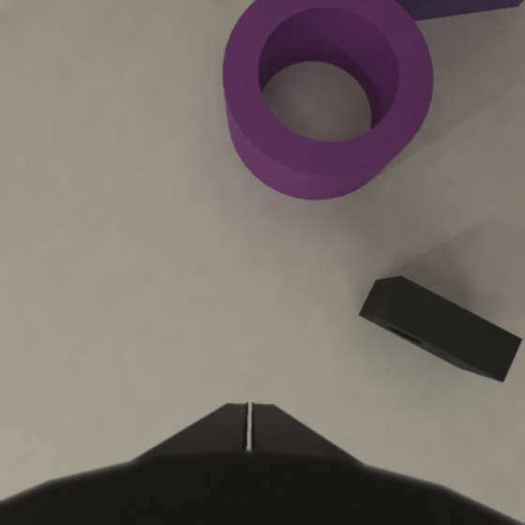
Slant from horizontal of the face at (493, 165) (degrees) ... 0
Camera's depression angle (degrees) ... 84
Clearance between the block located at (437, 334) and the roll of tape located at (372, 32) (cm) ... 5.8
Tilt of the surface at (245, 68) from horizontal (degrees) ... 0
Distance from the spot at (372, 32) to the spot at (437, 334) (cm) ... 16.9
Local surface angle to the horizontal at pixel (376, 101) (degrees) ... 90
